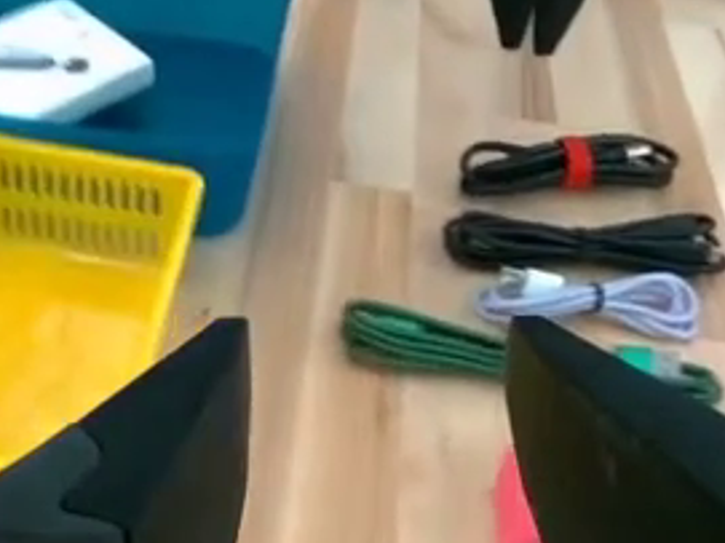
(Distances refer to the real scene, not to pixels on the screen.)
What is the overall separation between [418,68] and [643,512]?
0.507 m

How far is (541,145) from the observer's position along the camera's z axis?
484mm

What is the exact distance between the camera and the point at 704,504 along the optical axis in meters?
0.065

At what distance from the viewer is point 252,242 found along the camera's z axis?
0.435 metres

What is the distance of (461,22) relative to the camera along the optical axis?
60.0cm

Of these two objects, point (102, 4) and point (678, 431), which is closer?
point (678, 431)

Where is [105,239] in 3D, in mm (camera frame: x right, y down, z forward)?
(-121, -15, 402)

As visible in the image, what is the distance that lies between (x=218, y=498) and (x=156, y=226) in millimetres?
322

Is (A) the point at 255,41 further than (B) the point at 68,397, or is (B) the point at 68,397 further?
(A) the point at 255,41

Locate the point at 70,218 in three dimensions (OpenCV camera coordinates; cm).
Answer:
(-13.6, -2.5, 39.4)

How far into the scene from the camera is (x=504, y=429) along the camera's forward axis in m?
0.387

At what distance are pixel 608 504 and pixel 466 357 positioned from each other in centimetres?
31.6

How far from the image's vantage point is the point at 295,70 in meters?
0.535

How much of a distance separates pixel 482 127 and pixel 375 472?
9.65 inches

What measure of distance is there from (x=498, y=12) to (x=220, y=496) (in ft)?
1.315

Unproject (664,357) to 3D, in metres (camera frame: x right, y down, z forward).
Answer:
(0.137, 0.038, 0.407)

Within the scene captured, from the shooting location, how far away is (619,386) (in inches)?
3.37

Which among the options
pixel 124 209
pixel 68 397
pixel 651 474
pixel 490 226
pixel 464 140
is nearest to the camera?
pixel 651 474

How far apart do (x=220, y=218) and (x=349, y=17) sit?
9.01 inches

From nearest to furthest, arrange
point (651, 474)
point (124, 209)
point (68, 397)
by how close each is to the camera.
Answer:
point (651, 474) → point (68, 397) → point (124, 209)

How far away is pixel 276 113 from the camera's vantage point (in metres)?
0.504

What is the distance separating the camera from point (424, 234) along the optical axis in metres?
0.458
